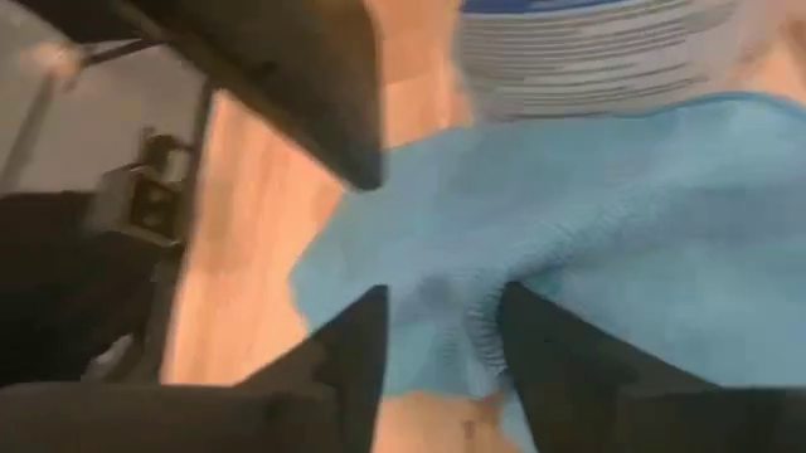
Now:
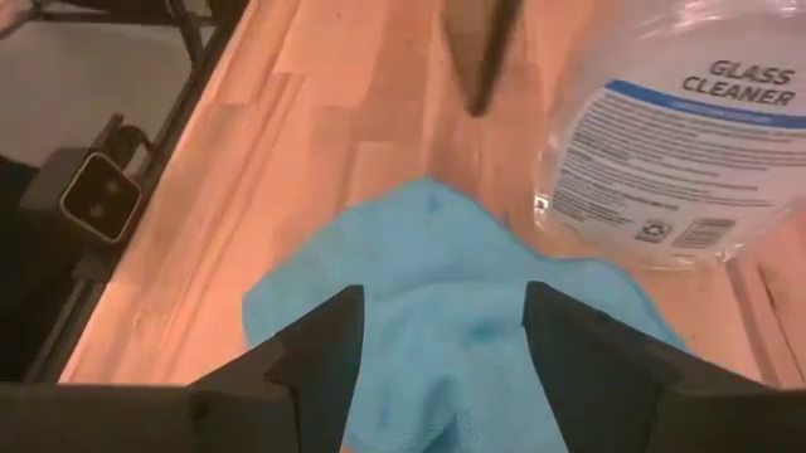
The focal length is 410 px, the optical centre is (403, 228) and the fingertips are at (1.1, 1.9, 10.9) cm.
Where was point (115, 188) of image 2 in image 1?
[158, 197]
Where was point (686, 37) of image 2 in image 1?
out of view
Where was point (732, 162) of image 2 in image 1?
out of view
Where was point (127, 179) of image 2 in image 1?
[166, 187]
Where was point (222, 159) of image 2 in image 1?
[249, 150]
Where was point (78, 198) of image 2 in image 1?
[136, 210]
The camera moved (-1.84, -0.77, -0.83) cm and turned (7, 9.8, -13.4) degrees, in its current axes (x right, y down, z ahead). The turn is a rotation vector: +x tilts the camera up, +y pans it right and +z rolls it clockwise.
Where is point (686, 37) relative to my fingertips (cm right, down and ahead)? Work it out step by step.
Match in image 1: out of view, so can't triangulate
Depth ≈ 13.6 cm
Right of the camera ≈ 9.6 cm
Down from the camera ≈ -6.5 cm
From the fingertips = (right, down, depth) - fingertips = (9.6, -6.5, 13.6) - (1.1, 1.9, 10.9) = (8.5, -8.4, 2.7) cm
Between the fingers? no
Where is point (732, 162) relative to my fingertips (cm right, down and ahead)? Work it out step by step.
Match in image 1: out of view, so can't triangulate
Depth ≈ 15.9 cm
Right of the camera ≈ 13.0 cm
Down from the camera ≈ -2.6 cm
From the fingertips = (right, down, depth) - fingertips = (13.0, -2.6, 15.9) - (1.1, 1.9, 10.9) = (11.9, -4.5, 5.0) cm
Between the fingers? no
